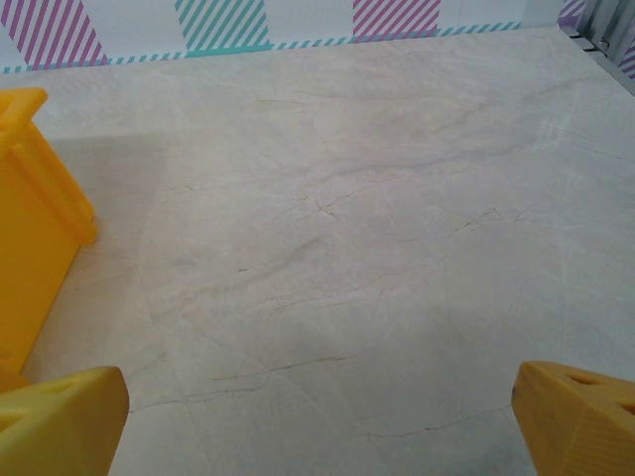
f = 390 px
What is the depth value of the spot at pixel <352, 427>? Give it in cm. around 15.2 centimetres
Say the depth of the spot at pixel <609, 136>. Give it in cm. around 26.0 centimetres
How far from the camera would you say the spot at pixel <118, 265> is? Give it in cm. around 21.3 centimetres
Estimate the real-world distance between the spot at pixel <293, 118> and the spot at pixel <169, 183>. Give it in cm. around 10.6 centimetres
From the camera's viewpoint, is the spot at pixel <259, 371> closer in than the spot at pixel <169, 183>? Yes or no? yes
